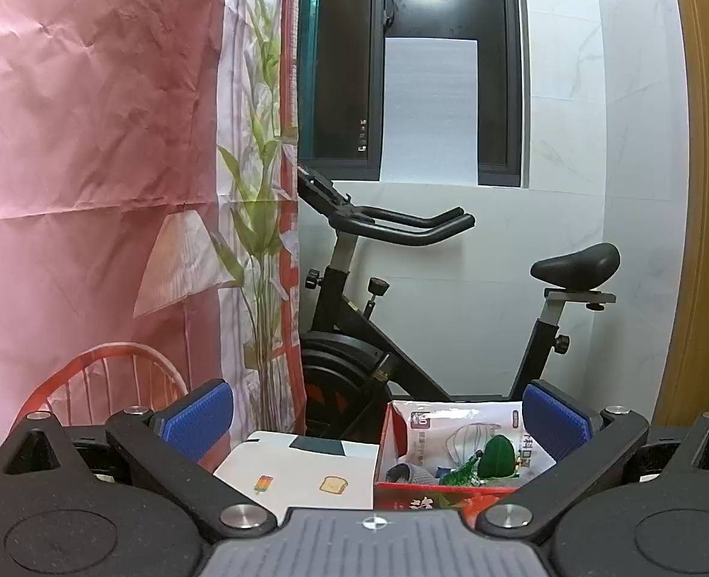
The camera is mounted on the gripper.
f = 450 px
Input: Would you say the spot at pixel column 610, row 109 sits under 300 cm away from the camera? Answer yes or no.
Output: Yes
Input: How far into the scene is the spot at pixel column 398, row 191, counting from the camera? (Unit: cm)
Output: Roughly 141.8 cm.
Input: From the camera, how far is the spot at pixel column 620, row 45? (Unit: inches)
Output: 41.1 in or so.
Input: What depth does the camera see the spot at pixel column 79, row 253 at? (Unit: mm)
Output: Somewhere near 384 mm.
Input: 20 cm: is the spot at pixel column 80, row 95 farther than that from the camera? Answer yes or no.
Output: Yes
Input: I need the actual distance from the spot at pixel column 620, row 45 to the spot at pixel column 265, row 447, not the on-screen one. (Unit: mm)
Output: About 1444 mm, straight-line.
